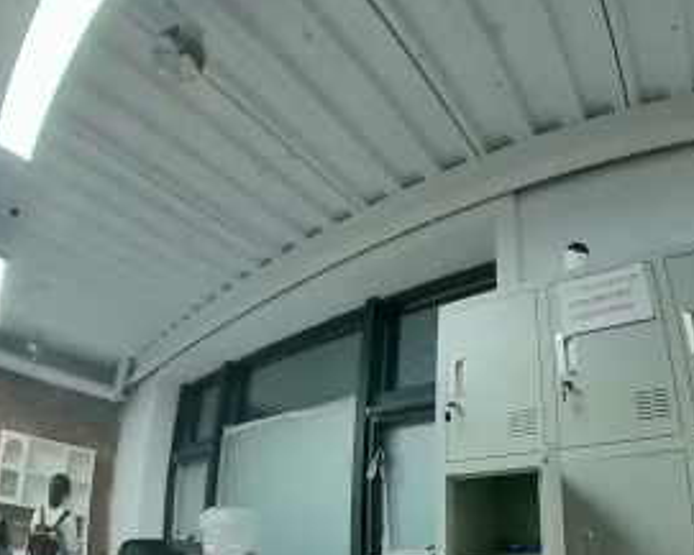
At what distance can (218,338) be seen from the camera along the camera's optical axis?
3426mm

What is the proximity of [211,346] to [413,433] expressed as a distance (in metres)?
2.244

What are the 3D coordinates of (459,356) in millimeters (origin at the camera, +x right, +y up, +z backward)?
(285, -198, -975)

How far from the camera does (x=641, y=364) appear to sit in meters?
0.618

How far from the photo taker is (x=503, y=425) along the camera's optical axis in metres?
0.778

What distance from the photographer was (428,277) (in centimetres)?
232.1

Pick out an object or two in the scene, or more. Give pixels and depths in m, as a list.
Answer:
- lockers (677, 510): 0.416 m

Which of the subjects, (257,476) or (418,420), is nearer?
(418,420)

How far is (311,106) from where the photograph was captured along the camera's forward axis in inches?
76.57

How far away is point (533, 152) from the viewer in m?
1.733

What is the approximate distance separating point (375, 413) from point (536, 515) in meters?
1.231

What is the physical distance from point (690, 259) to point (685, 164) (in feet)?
3.183

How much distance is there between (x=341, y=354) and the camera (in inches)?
108.98

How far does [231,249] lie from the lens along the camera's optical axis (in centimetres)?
289.9

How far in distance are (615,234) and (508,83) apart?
2.666ft

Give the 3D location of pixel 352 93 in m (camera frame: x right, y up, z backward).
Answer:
(-0.015, 0.824, -1.853)

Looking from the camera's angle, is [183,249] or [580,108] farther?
[183,249]

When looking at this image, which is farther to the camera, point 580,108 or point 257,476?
point 257,476
